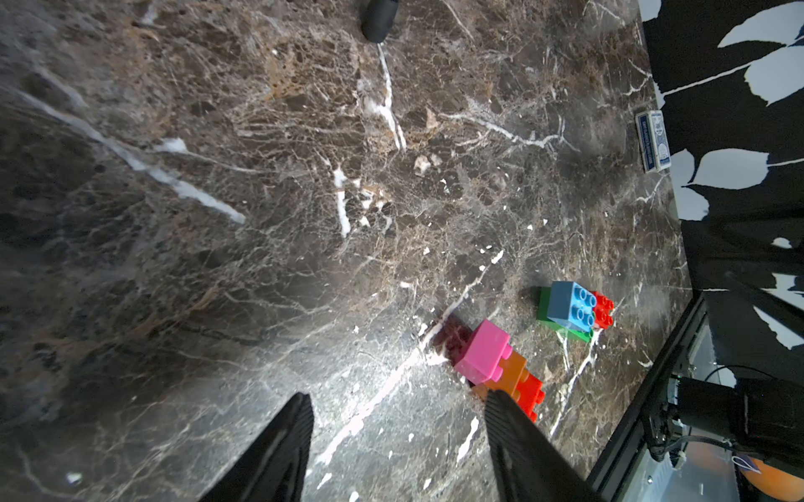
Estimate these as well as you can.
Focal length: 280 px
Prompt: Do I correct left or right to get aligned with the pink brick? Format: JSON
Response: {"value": "right"}

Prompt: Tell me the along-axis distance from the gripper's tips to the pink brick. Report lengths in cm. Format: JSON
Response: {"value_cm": 7}

